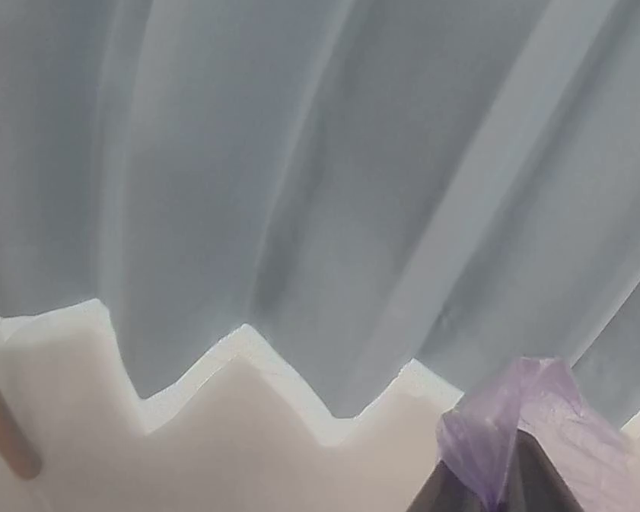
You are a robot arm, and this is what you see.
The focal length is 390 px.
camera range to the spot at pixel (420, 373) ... 19 in
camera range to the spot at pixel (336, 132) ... 12 in
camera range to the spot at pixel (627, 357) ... 15 in
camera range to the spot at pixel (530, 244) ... 13 in
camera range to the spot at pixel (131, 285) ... 12 in
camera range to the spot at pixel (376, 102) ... 11 in
